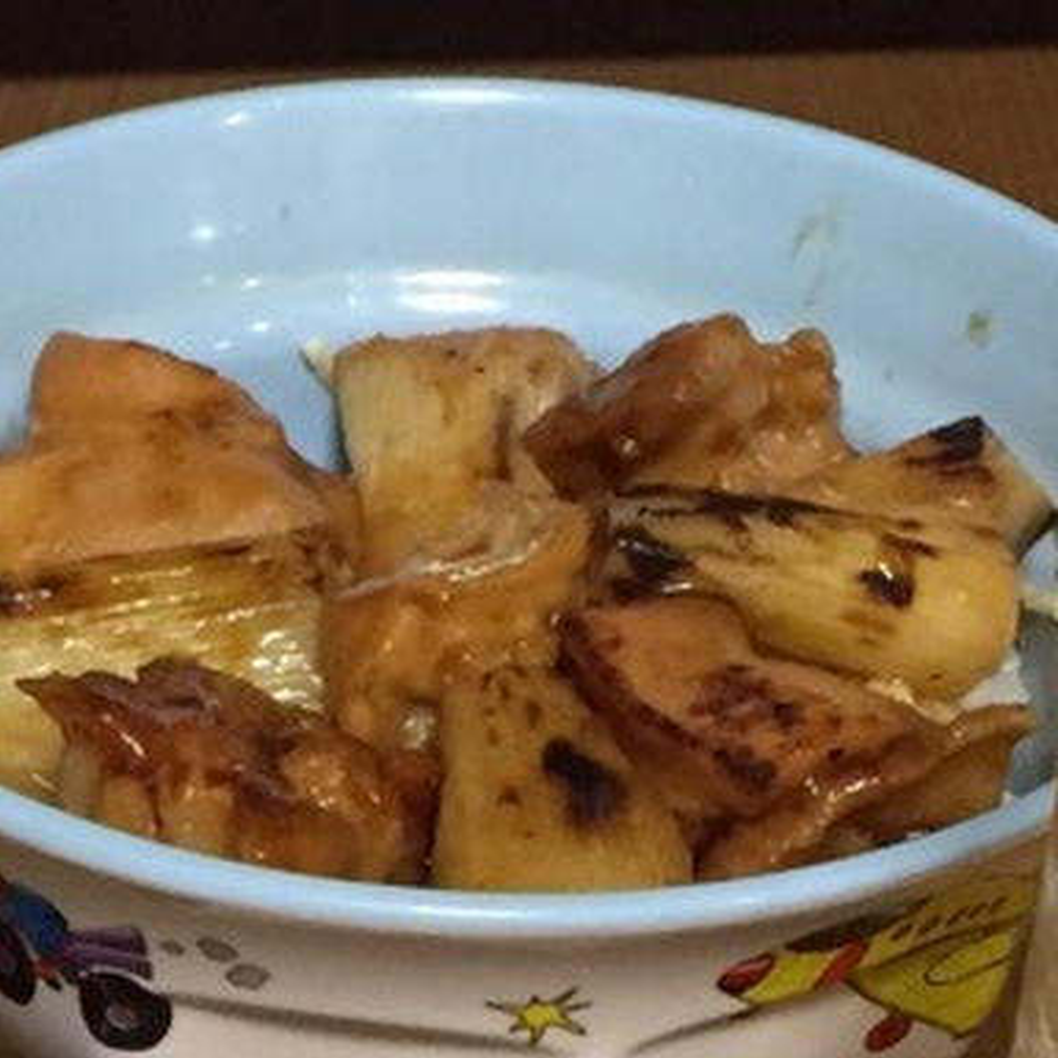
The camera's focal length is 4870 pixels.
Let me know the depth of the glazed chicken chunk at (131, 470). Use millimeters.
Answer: 434 mm
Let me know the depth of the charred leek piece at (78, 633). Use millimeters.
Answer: 420 mm
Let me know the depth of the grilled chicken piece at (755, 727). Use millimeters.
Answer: 396 mm
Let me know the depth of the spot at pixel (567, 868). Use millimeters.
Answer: 388 mm
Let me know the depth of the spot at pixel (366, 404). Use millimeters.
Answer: 452 mm
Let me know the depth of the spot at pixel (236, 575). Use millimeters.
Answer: 421 mm
